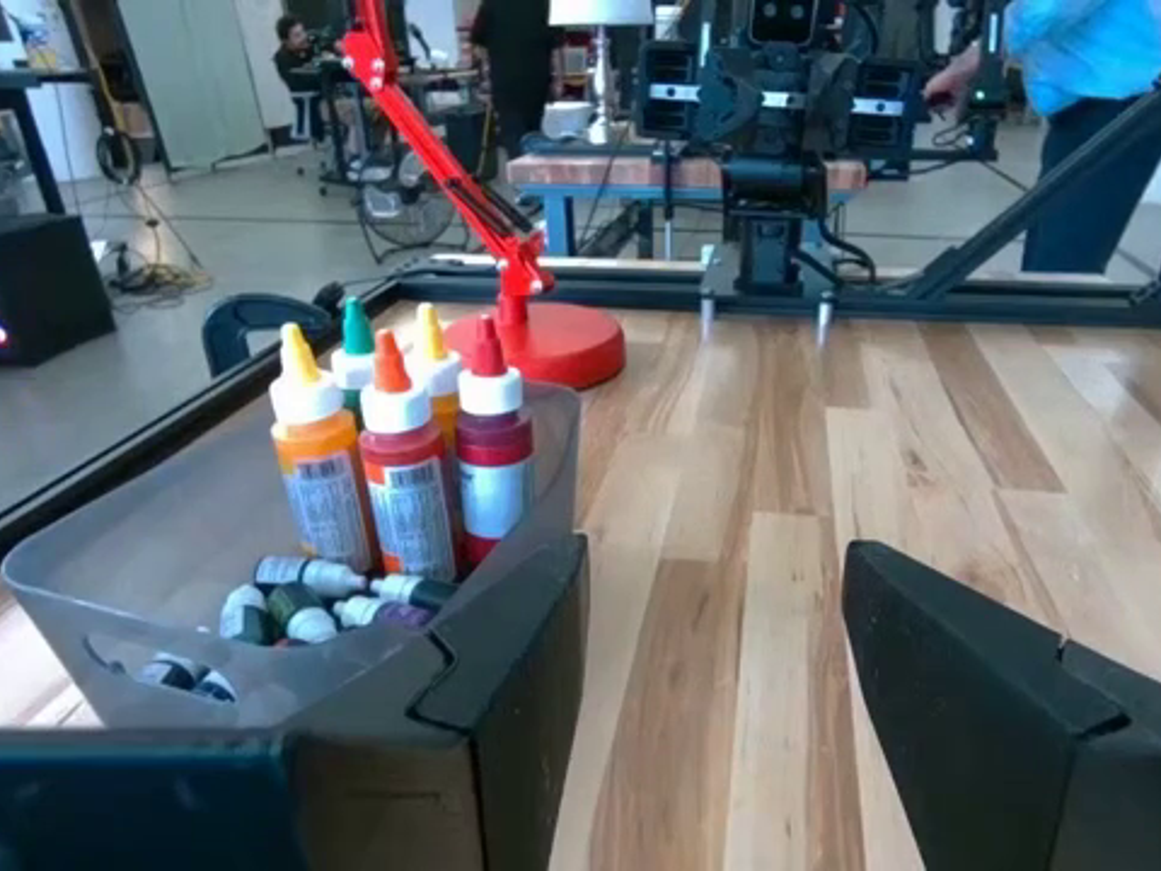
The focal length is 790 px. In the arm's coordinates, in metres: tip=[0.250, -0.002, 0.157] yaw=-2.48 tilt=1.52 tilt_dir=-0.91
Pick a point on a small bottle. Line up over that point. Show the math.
Small bottle: pixel (313, 422)
Spot straight below the gripper: below the picture
Offset right in the picture ≈ -0.162 m
Offset up in the picture ≈ 0.222 m
Picture right, in the arm's axes = (cos(yaw), sin(yaw)) = (cos(-2.48), sin(-2.48)) = (-0.789, -0.614)
Picture up, in the arm's axes = (-sin(yaw), cos(yaw)) = (0.614, -0.789)
Move = offset right × picture right + offset up × picture up = -0.162 × (-0.789, -0.614) + 0.222 × (0.614, -0.789) = (0.264, -0.076) m
Goal = tip + move = (0.250, -0.002) + (0.264, -0.076) = (0.514, -0.078) m
Length of the move = √(0.264² + (-0.076)²) = 0.275 m
Already lined up (within 0.02 m)? 0.275 ≥ 0.02, so no
